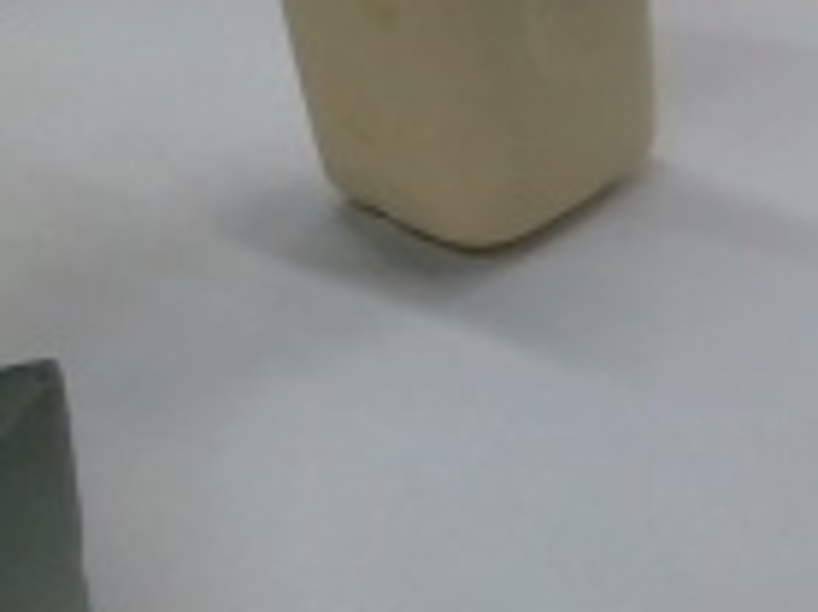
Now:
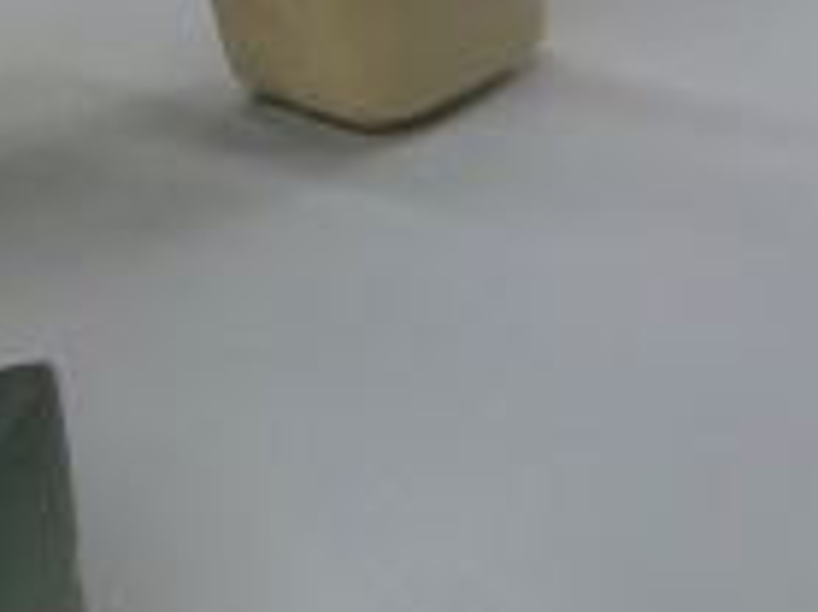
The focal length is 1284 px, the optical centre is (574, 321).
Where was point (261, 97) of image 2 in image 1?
[358, 206]
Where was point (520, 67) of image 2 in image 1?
[629, 176]
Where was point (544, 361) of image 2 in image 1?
[662, 558]
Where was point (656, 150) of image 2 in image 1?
[773, 286]
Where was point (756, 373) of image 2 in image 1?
out of view
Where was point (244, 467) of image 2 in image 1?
out of view
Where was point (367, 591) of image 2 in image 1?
out of view
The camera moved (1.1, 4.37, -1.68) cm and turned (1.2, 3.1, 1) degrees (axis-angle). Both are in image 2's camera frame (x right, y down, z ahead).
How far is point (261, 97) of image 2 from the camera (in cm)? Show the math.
In image 1: (358, 206)
Lens distortion: small
With the camera's turn undone = (358, 206) rotated by (-1.2, -3.1, -1) degrees = (284, 236)
Disparity in y = 236 − 97 = 139 px
Pixels from centre = 236 − 321 = -85 px
Depth = (focal length × move down − pixels from centre × move ahead) / disparity = (1284 × 4.37 − (-85) × (-1.68)) / 139 = (5611.08 − 142.8) / 139 = 5468.28 / 139 = 39.3 cm
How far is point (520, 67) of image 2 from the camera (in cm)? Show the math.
In image 1: (629, 176)
Lens distortion: small
With the camera's turn undone = (629, 176) rotated by (-1.2, -3.1, -1) degrees = (557, 203)
Disparity in y = 203 − 67 = 136 px
Pixels from centre = 203 − 321 = -118 px
Depth = (focal length × move down − pixels from centre × move ahead) / disparity = (1284 × 4.37 − (-118) × (-1.68)) / 136 = (5611.08 − 198.24) / 136 = 5412.84 / 136 = 39.8 cm
